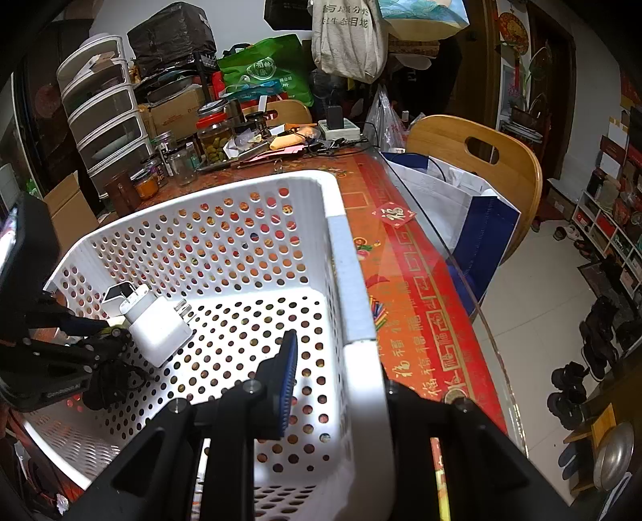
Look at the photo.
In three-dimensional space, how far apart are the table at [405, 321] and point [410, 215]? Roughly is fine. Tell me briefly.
About 18 centimeters.
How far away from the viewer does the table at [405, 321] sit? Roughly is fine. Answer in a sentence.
I'd say 22 centimeters.
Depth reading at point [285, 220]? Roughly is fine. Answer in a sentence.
It's about 20 centimeters away.
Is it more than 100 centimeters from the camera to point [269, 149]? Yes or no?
No
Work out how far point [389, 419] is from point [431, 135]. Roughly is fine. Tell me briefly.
Best guess: 67 centimeters.
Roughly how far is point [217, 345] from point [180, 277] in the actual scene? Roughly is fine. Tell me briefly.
Looks like 9 centimeters.
